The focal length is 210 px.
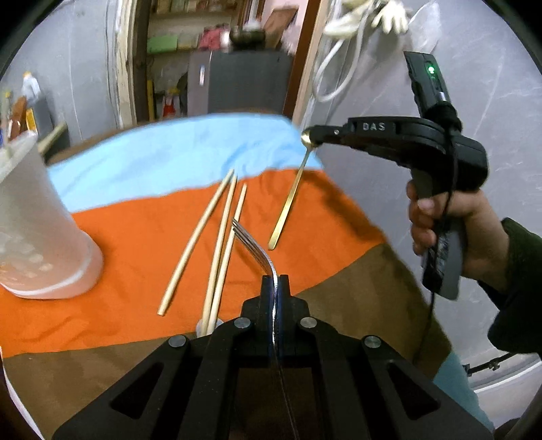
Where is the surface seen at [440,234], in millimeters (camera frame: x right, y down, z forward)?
(135, 4, 127)

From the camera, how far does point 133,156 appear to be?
0.718 feet

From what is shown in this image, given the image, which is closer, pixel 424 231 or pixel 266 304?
pixel 266 304

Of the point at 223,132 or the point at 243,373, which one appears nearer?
the point at 243,373

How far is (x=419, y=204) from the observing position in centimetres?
13.1

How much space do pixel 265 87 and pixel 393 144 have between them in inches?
45.14

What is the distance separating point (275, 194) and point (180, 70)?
1843 millimetres

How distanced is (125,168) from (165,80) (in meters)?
1.741

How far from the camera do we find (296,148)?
0.306 m

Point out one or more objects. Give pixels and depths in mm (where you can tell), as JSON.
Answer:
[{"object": "gold spoon", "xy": [290, 200], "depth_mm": 232}, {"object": "fork", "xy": [252, 242], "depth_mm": 147}, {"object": "tablecloth", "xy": [136, 237], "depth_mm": 166}, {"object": "white holder cup", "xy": [37, 237]}]

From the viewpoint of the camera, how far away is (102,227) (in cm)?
16.0

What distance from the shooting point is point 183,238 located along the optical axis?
0.176m

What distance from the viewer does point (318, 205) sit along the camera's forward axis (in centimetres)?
24.0

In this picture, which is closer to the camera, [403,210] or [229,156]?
[229,156]

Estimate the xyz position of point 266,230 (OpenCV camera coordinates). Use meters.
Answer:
(-0.006, 0.002, 0.201)

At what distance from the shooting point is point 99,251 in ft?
0.471

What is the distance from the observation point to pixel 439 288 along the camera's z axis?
0.129 metres

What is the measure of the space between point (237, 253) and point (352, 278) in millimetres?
106
